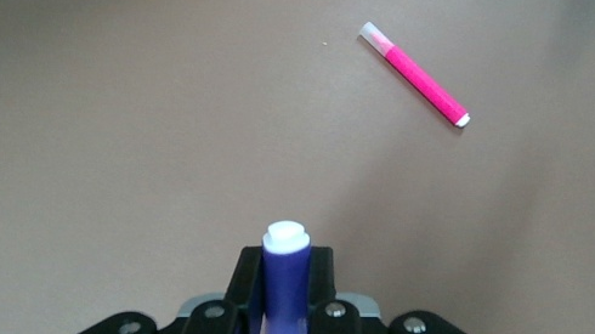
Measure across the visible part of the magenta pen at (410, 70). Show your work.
Physical size: about 13.7 cm
Opposite edges: (363, 26), (466, 123)
Size in the image = sqrt((466 - 363)^2 + (123 - 26)^2) = 141 px
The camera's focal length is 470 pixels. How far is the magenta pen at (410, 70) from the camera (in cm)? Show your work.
Depth = focal length * physical size / size in the image = 470 * 13.7 / 141 = 45.7 cm
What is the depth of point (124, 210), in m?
0.333
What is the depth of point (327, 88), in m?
0.428
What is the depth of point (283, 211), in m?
0.356
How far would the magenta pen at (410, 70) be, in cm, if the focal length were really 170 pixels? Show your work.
Depth = focal length * physical size / size in the image = 170 * 13.7 / 141 = 16.5 cm
